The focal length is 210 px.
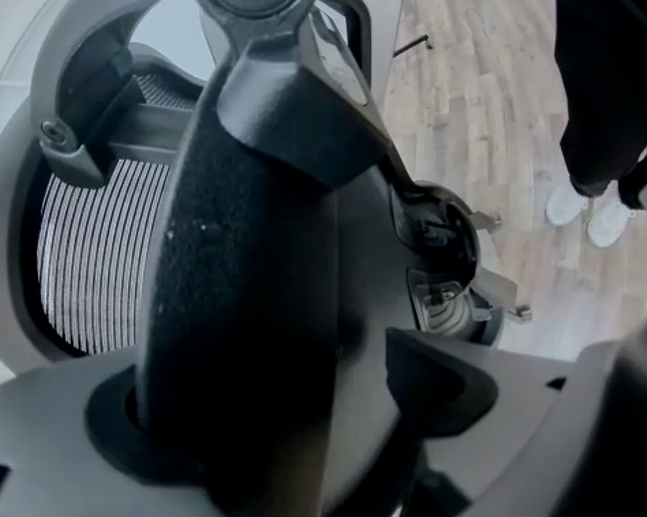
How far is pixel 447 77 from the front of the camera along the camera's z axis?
0.811 metres

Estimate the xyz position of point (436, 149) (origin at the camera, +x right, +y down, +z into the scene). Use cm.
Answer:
(59.7, -54.4, 91.9)

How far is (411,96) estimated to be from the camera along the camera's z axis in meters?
1.009

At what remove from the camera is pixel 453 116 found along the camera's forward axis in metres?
0.824

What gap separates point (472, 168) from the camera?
78.0 centimetres

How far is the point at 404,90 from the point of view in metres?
1.047

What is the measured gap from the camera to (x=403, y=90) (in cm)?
105.4

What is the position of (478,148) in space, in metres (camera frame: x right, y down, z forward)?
(0.720, -0.473, 0.751)

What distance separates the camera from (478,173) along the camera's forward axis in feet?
2.505

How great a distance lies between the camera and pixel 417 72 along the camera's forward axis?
95.5cm

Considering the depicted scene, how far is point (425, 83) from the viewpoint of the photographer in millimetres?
924
